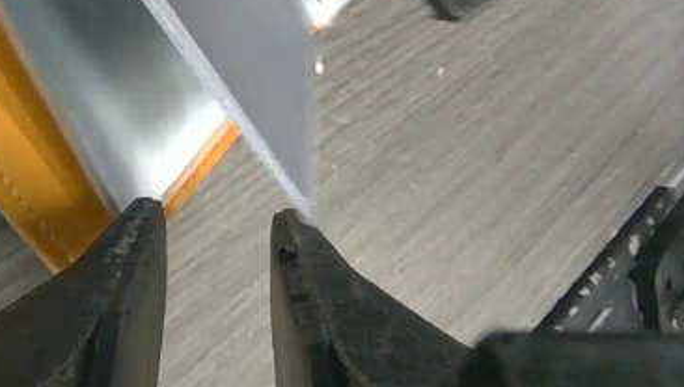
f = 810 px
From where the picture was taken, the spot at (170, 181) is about 15.6cm away.
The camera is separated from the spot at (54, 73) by 13.1cm.
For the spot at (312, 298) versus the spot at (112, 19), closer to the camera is the spot at (312, 298).
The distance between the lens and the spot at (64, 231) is 14.0cm.
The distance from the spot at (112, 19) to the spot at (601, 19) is 20.8cm.
